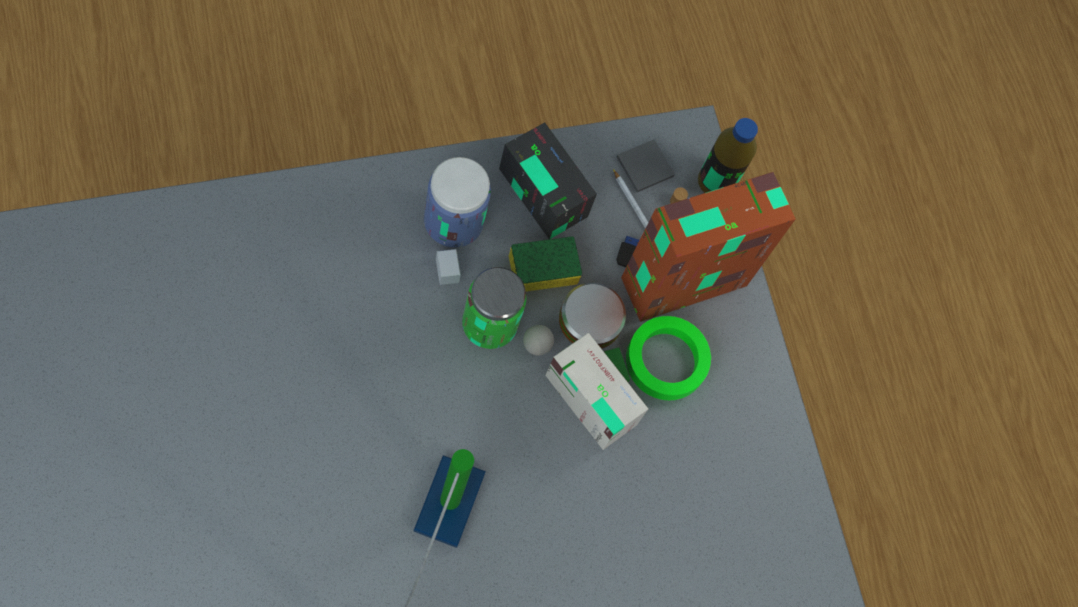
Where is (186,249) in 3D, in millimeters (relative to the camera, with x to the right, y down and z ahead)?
(-458, -69, 1850)

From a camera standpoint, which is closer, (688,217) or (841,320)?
(688,217)

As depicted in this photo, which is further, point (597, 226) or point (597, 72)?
point (597, 72)

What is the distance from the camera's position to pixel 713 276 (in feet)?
5.984

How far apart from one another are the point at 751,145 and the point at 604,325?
304 mm

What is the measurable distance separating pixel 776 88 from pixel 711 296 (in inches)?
42.91

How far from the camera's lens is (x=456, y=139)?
2.751 m

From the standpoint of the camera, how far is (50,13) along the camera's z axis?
2733 mm

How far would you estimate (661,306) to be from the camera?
186.6 centimetres

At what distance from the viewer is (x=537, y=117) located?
2.791 m

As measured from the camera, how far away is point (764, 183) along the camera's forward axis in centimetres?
173.9

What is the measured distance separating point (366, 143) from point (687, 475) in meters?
1.160

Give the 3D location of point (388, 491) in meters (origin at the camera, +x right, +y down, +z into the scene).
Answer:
(-0.187, 0.233, 1.772)

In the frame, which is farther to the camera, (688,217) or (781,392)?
(781,392)

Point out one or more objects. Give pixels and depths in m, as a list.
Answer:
- pencil (631, 199): 1.951 m

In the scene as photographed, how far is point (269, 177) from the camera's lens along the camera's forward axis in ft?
6.236

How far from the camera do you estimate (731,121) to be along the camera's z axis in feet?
9.332

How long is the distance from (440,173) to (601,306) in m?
0.273
